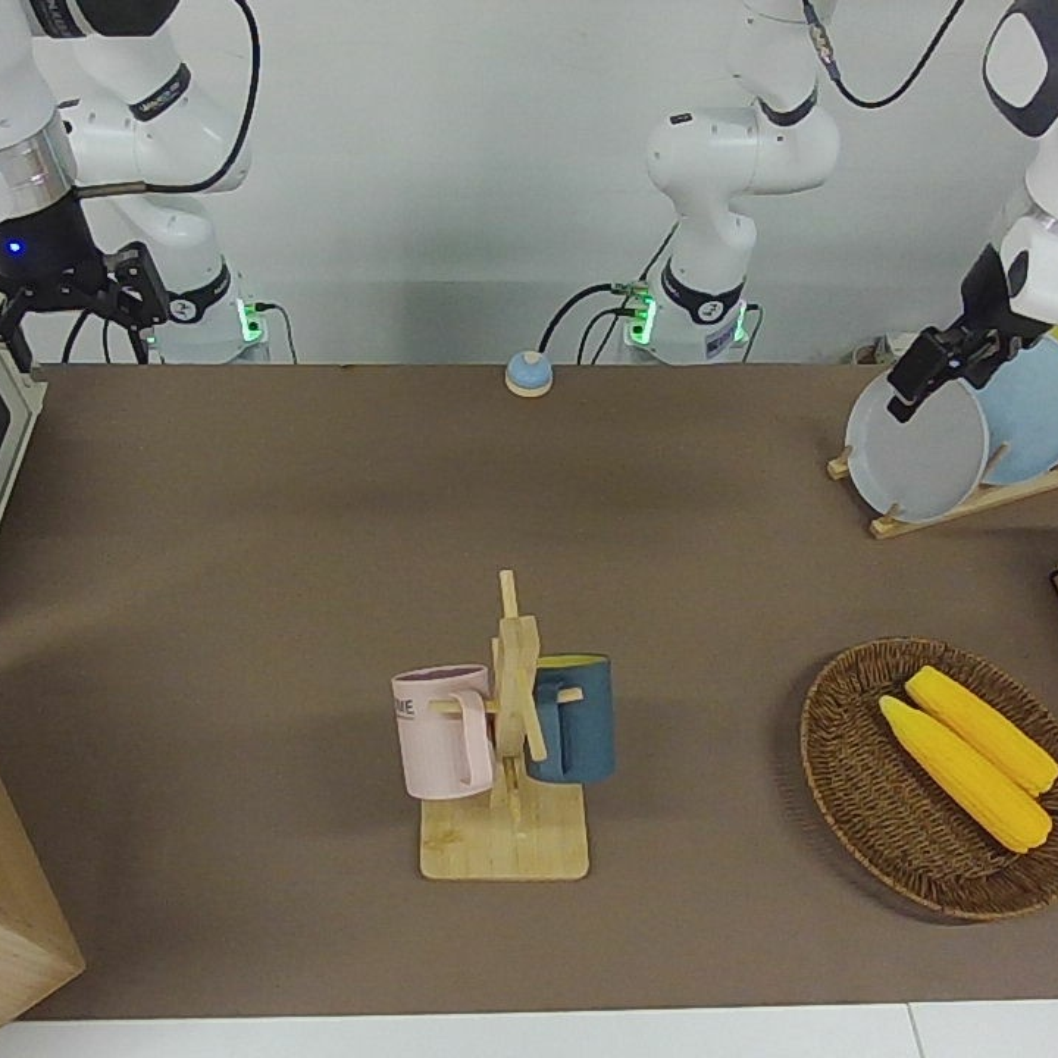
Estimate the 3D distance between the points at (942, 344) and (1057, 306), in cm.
9.9
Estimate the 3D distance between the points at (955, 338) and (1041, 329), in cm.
5.7
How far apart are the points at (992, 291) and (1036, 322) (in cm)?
4.1
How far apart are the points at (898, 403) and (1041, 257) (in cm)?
18.0
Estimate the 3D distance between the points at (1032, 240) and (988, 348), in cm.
11.9
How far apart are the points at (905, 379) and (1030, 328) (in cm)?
9.3
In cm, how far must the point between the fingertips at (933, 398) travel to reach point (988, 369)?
5.0
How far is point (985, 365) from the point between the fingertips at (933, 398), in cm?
5.0
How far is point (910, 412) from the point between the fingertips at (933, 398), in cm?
5.3
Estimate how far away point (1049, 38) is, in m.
0.580
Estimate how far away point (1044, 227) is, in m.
0.615
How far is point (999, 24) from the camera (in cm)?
62.9
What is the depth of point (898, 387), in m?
0.742
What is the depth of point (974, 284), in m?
0.689
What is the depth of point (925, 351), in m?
0.711
